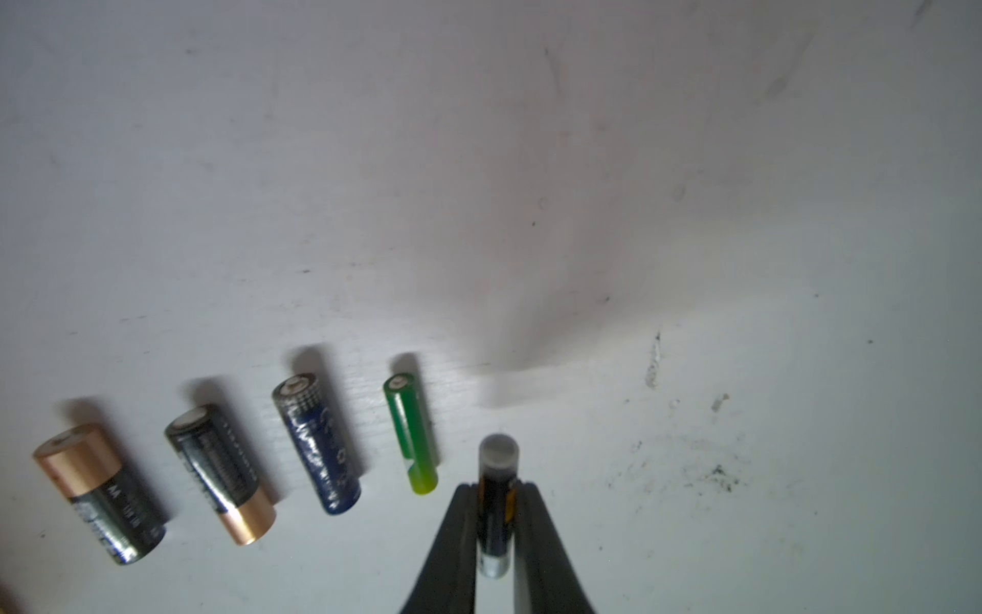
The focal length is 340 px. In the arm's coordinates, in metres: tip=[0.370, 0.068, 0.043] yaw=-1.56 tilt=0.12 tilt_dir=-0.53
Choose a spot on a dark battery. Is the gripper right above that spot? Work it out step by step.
Dark battery: pixel (496, 499)
Spot straight below the gripper: (492, 501)
Offset right in the image ≈ 0.001 m
Offset up in the image ≈ 0.010 m
Image right, in the arm's axes = (cos(yaw), sin(yaw)) = (cos(-1.56), sin(-1.56)) = (0.011, -1.000)
Image up, in the arm's axes = (-sin(yaw), cos(yaw)) = (1.000, 0.011)
Move = offset right × image right + offset up × image up = 0.001 × (0.011, -1.000) + 0.010 × (1.000, 0.011) = (0.010, -0.001) m
Target = tip + move = (0.370, 0.068) + (0.010, -0.001) = (0.380, 0.067) m
Length of the move = √(0.010² + (-0.001)²) = 0.010 m
Lined up (within 0.02 m)? 0.010 < 0.02, so yes
